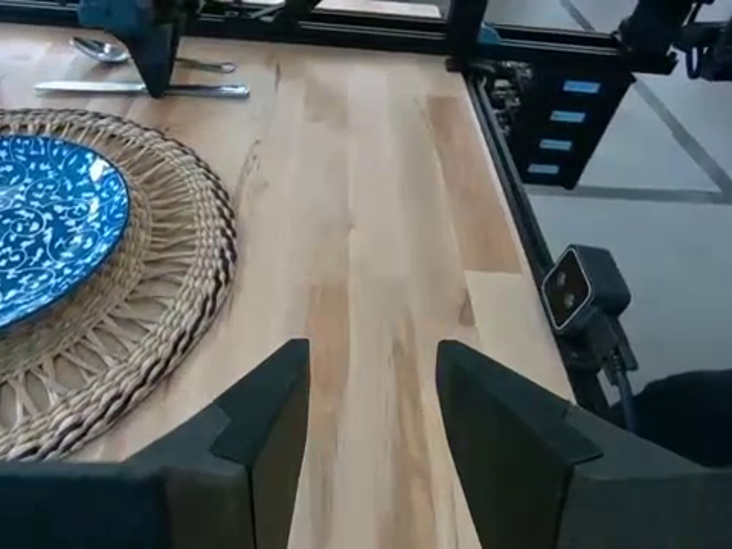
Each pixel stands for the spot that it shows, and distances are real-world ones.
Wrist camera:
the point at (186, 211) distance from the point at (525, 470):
0.37 m
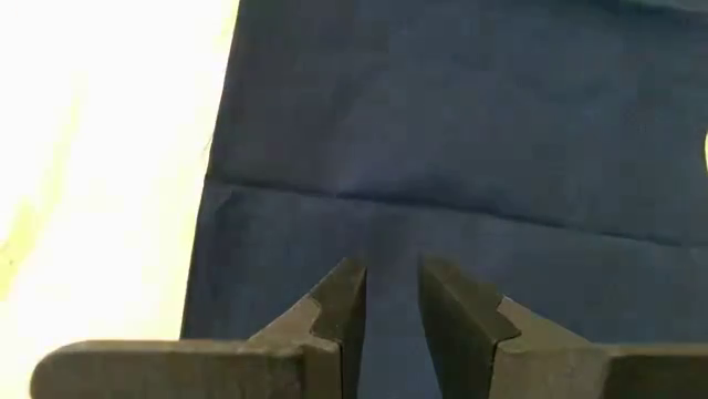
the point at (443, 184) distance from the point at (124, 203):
0.14 m
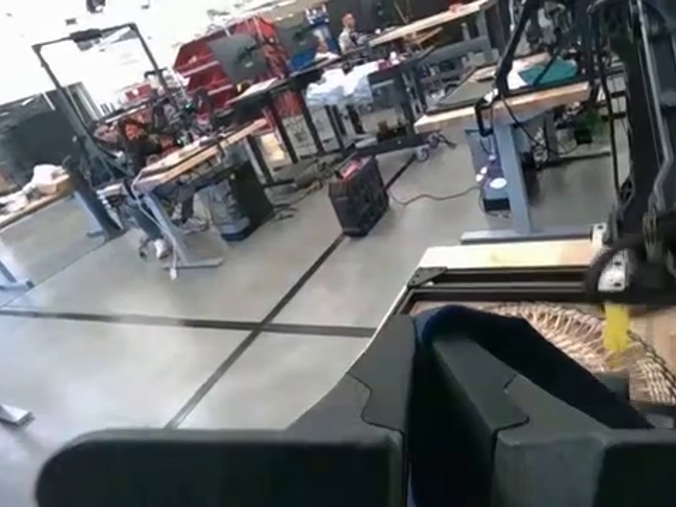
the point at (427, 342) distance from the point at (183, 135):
4.99 m
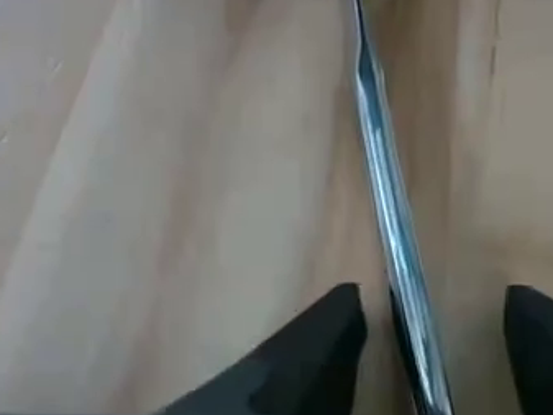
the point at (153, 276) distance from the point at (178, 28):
0.06 m
